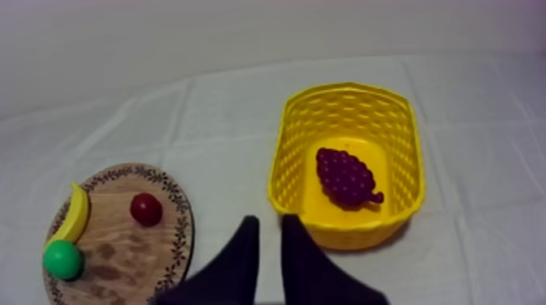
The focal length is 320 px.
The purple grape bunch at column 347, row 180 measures 7 centimetres across.
